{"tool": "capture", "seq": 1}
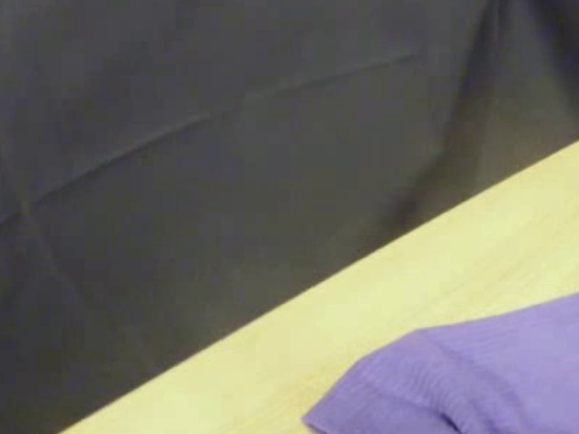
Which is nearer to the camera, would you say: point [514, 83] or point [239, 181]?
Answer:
point [239, 181]
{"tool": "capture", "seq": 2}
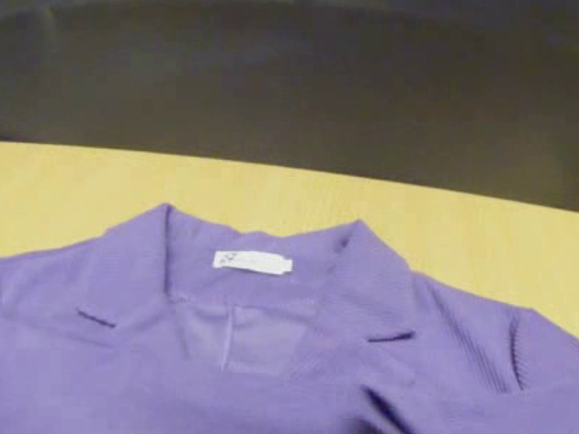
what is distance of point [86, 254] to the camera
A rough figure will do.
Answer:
33 centimetres
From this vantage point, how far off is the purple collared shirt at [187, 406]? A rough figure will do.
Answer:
22 centimetres
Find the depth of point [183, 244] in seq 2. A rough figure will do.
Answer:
36 centimetres
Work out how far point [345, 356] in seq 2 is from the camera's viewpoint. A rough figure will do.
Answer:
26 centimetres
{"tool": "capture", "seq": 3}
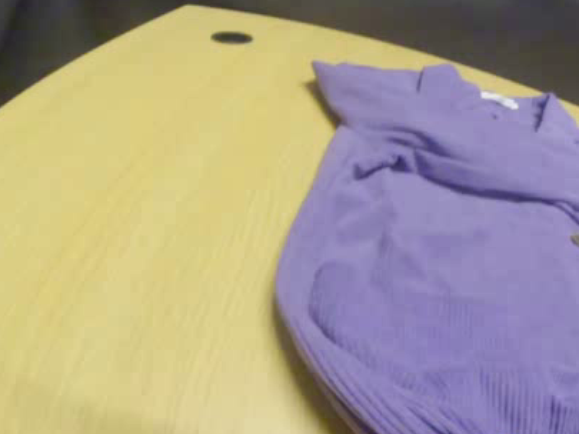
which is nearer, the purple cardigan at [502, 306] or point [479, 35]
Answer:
the purple cardigan at [502, 306]
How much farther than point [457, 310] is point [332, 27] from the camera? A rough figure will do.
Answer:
48 centimetres
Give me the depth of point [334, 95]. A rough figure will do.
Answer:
45 centimetres
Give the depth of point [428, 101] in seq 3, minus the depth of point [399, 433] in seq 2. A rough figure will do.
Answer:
26 centimetres
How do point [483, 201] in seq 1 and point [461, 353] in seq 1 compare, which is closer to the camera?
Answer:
point [461, 353] in seq 1
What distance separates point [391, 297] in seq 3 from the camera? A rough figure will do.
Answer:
26 centimetres
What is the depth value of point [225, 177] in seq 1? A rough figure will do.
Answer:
72 centimetres
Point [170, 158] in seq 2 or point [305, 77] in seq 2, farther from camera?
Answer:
point [170, 158] in seq 2
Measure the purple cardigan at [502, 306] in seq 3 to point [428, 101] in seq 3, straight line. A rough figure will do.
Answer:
30 centimetres
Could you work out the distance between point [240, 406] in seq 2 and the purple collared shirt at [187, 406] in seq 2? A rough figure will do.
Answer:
3 centimetres
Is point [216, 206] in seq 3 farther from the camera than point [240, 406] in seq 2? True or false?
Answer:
true
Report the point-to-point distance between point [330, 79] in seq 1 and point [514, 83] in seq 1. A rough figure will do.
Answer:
43 centimetres
